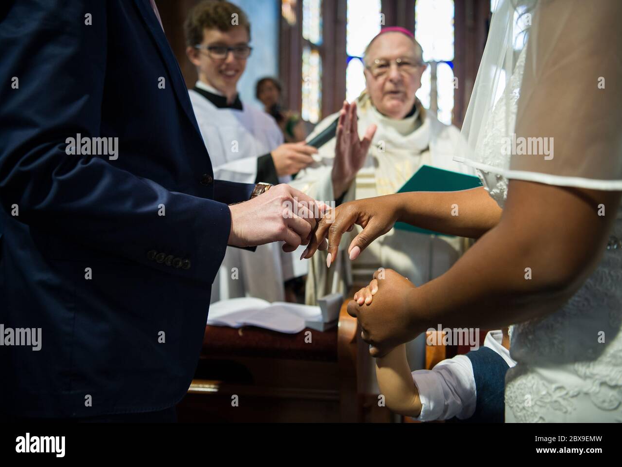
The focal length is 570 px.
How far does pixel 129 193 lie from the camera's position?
45.5 inches

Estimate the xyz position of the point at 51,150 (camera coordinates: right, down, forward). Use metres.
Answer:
(-0.49, -0.16, 1.09)

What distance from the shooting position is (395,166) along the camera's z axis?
3.36 m

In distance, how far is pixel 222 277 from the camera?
3.52m

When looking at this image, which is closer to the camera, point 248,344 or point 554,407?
point 554,407

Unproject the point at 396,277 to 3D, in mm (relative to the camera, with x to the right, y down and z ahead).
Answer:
(176, 92, 1188)

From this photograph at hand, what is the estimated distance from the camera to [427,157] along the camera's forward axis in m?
3.40

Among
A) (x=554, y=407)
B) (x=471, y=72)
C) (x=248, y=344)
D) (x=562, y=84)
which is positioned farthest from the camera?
(x=471, y=72)

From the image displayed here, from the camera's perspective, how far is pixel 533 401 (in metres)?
1.09

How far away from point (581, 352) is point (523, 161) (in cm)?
38

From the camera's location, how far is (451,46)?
14279 millimetres

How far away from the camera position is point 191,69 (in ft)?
18.7

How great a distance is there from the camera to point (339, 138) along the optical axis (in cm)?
277

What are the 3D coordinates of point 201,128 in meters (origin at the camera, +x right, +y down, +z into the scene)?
(-0.77, -0.73, 4.00)

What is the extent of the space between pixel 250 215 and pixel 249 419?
128 centimetres

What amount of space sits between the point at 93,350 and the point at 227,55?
2893mm

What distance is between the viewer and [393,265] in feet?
9.94

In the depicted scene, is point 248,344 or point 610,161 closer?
point 610,161

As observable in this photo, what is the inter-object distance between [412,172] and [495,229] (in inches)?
94.3

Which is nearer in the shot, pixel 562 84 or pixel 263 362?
pixel 562 84

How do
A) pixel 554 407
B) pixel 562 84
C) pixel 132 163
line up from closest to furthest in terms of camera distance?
pixel 562 84 < pixel 554 407 < pixel 132 163

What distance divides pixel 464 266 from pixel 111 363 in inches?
29.7

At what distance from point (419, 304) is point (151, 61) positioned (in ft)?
2.56
